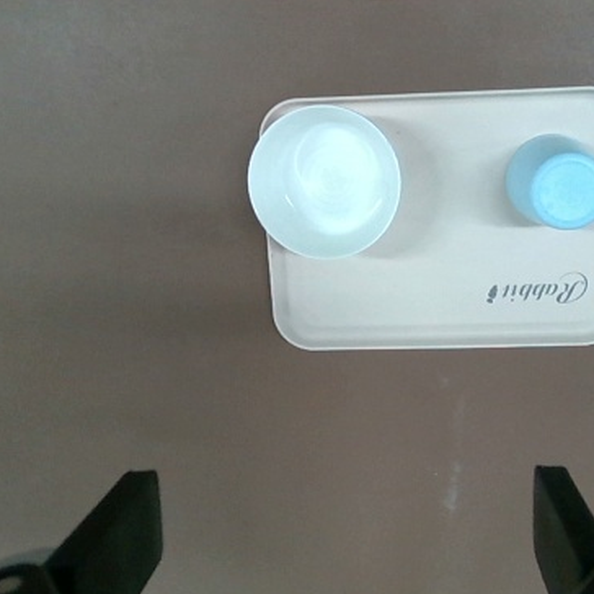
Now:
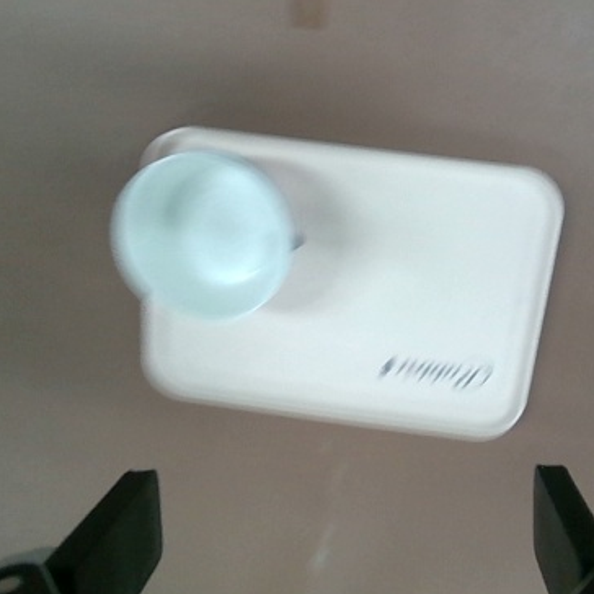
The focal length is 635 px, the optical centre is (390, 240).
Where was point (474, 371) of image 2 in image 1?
[572, 285]
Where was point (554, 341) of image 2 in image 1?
out of view
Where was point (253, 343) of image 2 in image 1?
[368, 289]
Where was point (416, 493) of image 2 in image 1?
[534, 414]
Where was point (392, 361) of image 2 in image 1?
[496, 287]
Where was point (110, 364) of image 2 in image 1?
[240, 330]
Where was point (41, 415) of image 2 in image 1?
[181, 389]
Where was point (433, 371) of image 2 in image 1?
[534, 290]
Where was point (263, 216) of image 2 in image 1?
[368, 164]
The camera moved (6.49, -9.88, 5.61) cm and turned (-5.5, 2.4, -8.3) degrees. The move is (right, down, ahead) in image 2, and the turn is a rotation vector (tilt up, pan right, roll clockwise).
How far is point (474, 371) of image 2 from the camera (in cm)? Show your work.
Same point in image 1: (572, 285)
Lens distortion: small
Corrected for the turn = (572, 285) rotated by (5.5, -2.4, 8.3) degrees = (539, 248)
Parallax in y = 248 - 371 = -123 px
Pixels from centre = 248 - 240 = 8 px
Depth = (focal length · move down - pixels from centre · move ahead) / parallax = (635 · (-9.88) - 8 · 5.61) / (-123) = (-6273.8 - 44.88) / (-123) = -6318.68 / (-123) = 51.4 cm
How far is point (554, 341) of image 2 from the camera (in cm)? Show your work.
Same point in image 1: out of view, so can't triangulate
Depth by eye ≈ 49.5 cm
